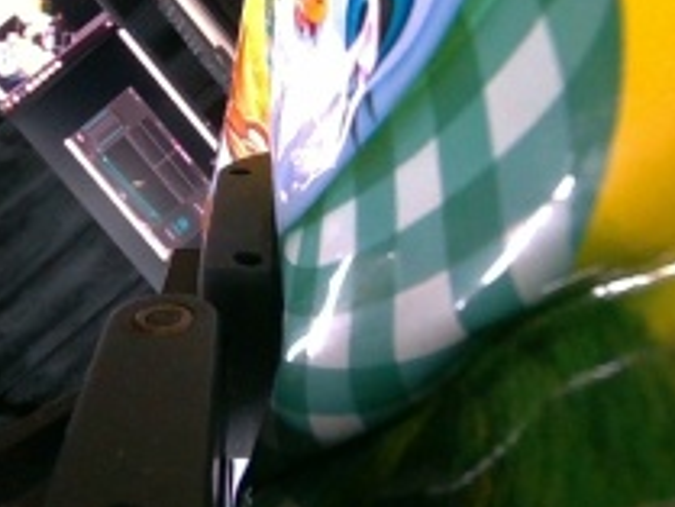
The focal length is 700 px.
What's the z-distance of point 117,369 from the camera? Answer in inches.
approximately 3.0in
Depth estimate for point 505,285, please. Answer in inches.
approximately 2.6in
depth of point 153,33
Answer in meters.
approximately 1.995m
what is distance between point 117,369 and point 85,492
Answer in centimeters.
approximately 1.7cm
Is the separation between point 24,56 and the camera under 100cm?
no
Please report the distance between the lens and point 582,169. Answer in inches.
approximately 2.3in
